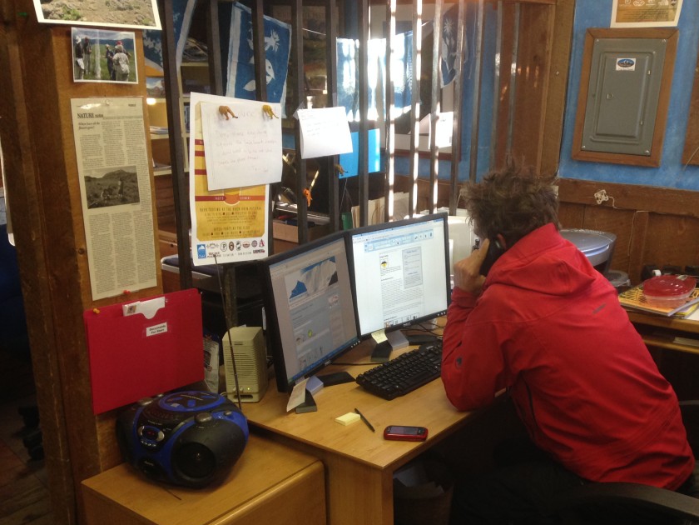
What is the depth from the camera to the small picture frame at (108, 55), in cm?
144.1
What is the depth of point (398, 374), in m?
1.953
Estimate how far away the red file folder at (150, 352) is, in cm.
163.5
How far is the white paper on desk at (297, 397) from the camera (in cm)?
176.5
